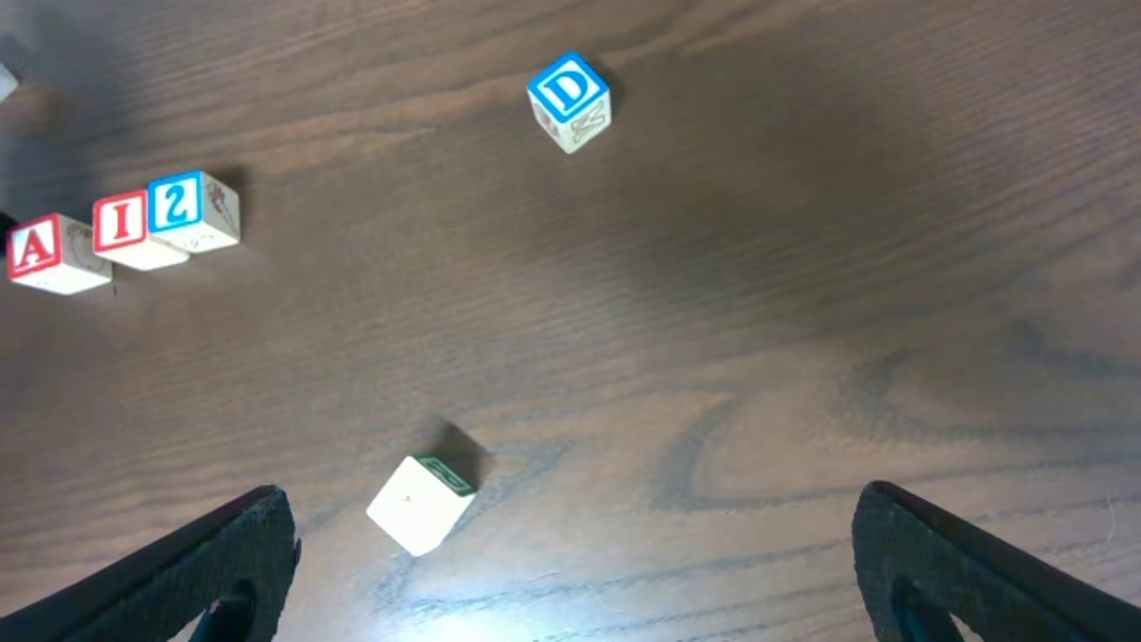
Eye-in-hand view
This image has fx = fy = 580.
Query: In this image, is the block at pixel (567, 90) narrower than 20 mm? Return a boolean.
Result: false
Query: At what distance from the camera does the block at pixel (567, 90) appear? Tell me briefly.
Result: Approximately 276 mm.
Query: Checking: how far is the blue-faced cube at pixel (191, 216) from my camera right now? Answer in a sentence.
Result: The camera is 284 mm from the blue-faced cube at pixel (191, 216).
